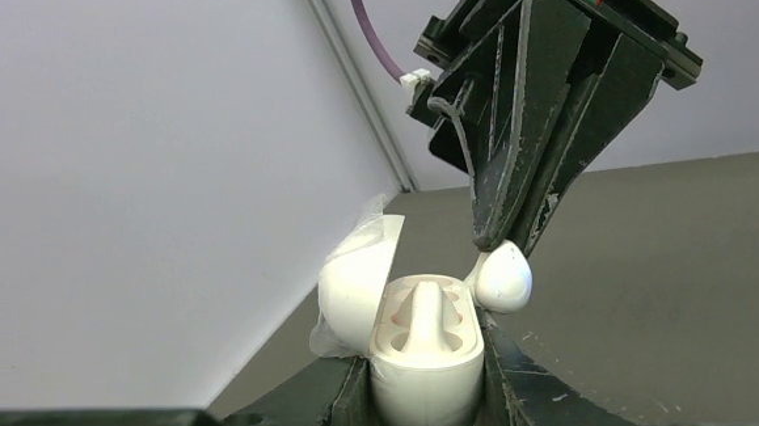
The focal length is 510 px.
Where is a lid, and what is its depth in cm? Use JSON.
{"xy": [355, 270], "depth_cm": 10.4}
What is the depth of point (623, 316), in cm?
49.5
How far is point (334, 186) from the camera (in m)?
0.887
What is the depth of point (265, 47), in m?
0.779
